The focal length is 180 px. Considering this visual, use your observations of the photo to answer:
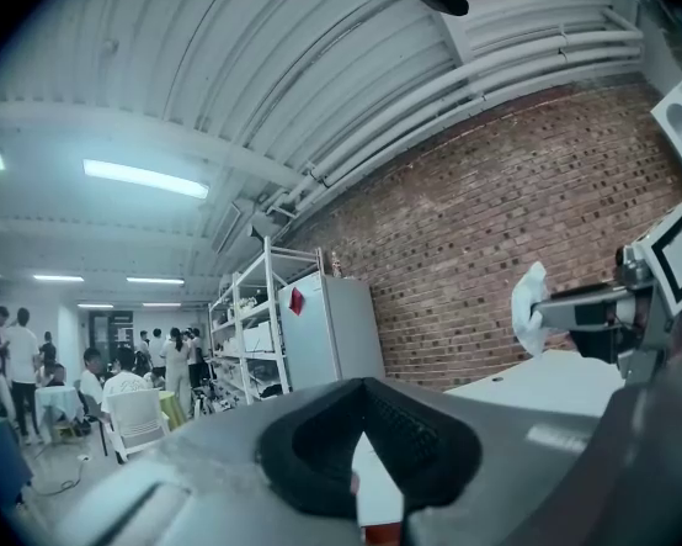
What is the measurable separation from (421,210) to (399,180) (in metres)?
0.349

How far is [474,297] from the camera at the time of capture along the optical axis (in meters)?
1.000

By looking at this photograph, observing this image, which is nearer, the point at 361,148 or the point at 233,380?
the point at 361,148

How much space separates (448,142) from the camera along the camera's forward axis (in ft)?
3.749

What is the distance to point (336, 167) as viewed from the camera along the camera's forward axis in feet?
5.248

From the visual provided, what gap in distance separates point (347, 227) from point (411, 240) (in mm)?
670

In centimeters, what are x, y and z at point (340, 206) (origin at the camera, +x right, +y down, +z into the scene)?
(-1.1, -68.3, 185.7)

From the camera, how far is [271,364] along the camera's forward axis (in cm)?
208.4

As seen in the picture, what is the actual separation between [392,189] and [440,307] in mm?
1025

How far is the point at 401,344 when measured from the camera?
4.297 feet

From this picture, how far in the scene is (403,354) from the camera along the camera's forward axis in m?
1.295

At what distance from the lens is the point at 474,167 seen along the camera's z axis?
3.340 feet

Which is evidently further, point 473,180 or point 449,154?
point 449,154

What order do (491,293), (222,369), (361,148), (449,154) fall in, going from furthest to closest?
(222,369), (361,148), (449,154), (491,293)

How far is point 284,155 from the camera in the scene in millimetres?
1698

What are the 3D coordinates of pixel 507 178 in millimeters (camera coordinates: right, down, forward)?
(1060, -635, 869)

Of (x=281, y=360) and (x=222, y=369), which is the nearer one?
(x=281, y=360)

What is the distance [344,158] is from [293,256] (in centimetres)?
100.1

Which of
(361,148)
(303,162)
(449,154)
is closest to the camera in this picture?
(449,154)

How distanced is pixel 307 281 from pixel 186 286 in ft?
15.130

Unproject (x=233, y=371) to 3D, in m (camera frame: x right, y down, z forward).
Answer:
(-1.432, 1.268, 2.090)

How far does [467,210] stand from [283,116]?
1.620 m

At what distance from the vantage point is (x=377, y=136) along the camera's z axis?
4.378 ft
